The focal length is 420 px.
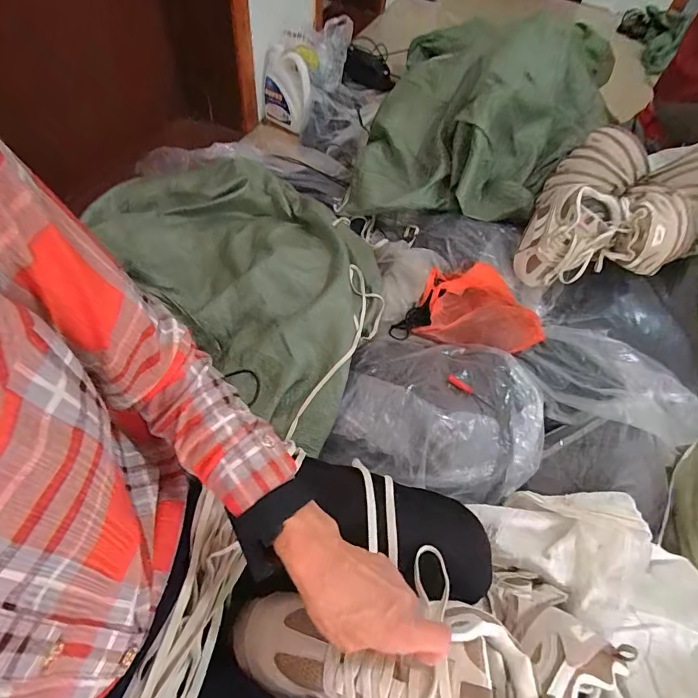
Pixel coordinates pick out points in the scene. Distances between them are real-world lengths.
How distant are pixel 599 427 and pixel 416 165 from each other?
77.3 cm

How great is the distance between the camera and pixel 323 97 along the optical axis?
4.599 ft

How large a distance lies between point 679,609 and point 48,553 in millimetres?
877

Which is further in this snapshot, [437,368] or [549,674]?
[437,368]

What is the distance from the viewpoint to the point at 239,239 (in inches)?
35.71

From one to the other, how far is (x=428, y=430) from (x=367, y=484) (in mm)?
282

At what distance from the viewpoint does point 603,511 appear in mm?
676

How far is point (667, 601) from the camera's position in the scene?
679mm

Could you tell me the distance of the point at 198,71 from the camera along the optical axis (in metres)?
1.385

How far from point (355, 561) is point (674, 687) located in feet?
2.000

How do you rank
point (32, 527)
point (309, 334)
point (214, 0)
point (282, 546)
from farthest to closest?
point (214, 0), point (309, 334), point (282, 546), point (32, 527)

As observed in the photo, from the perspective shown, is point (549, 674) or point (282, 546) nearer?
point (282, 546)

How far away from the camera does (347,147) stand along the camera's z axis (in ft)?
4.466

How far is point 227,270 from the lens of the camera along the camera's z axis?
0.884m

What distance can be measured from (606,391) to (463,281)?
1.180 feet

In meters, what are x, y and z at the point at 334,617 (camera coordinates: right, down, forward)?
(-0.010, 0.188, 0.293)

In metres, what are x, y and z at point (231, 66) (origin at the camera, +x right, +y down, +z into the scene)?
(-0.384, -0.923, 1.369)

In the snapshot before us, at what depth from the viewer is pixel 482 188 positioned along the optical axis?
39.82 inches

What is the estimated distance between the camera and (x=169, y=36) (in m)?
1.272

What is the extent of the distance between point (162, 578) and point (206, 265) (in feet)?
2.271

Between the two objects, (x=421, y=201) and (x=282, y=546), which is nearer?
(x=282, y=546)

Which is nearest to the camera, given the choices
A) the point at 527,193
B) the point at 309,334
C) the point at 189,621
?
the point at 189,621

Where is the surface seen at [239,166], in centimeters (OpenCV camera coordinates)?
(-26.4, -43.9, 100.7)
